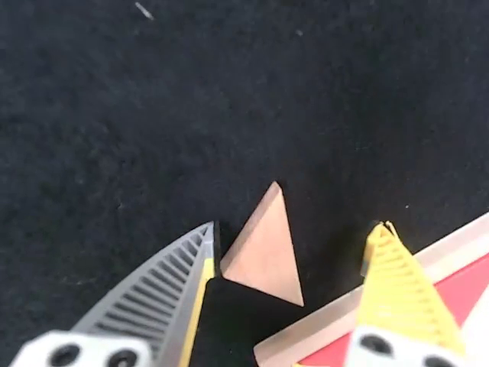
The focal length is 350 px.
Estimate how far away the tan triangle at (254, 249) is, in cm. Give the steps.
Physical size ≈ 2.4 cm
Endpoints: (224, 255), (292, 243)
Size in pixels = √((292 − 224)² + (255 − 243)²) = 69 px
Distance from the camera = focal length × physical size / size in pixels = 350 × 2.4 / 69 = 12.2 cm
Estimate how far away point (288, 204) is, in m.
0.118
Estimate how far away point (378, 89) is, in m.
0.111
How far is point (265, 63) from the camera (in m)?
0.101
